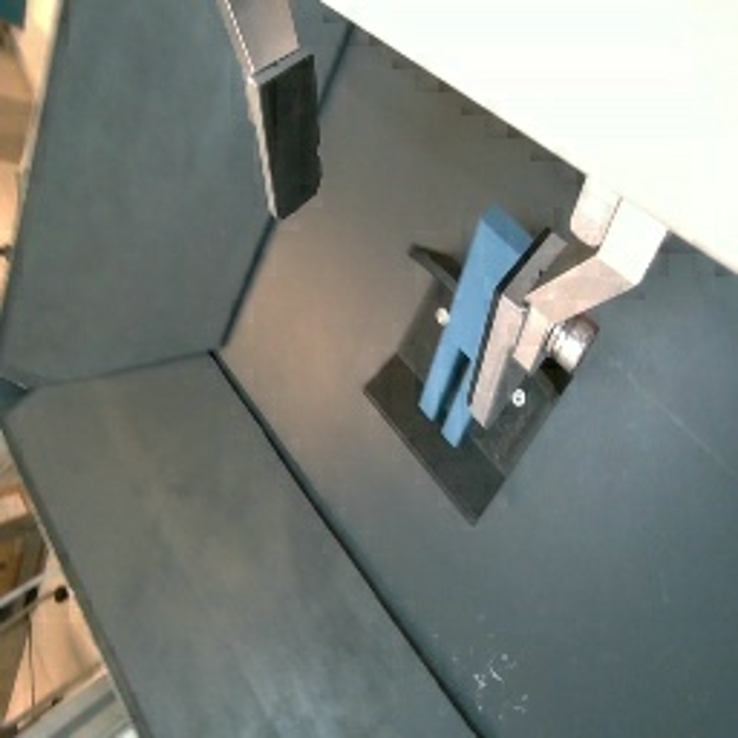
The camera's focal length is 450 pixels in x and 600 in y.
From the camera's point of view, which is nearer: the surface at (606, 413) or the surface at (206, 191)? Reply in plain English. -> Of the surface at (606, 413) and the surface at (206, 191), nearest the camera position is the surface at (606, 413).
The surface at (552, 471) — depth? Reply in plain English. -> The surface at (552, 471) lies at roughly 34.1 cm from the camera.
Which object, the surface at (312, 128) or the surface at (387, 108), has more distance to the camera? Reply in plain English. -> Of the surface at (312, 128) and the surface at (387, 108), the one farther from the camera is the surface at (387, 108).
